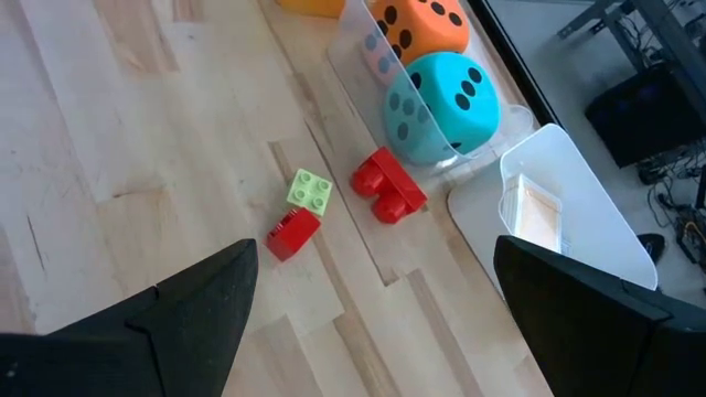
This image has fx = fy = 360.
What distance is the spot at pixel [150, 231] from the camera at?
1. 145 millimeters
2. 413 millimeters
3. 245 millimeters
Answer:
3
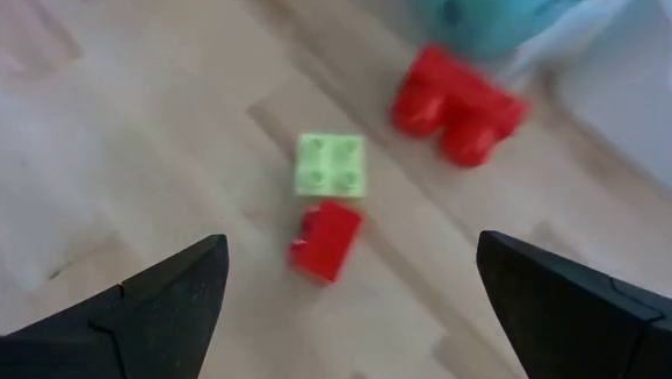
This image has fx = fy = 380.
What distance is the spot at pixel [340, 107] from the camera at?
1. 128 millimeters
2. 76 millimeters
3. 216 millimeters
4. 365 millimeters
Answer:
3
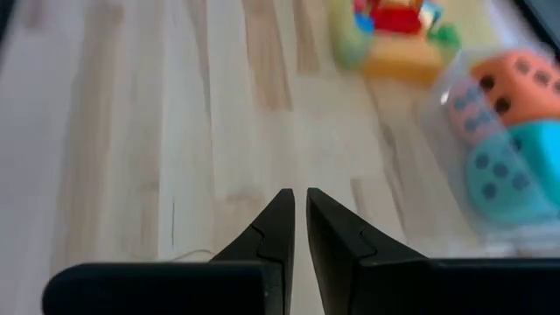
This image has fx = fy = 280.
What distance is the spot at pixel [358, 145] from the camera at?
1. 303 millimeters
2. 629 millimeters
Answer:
1
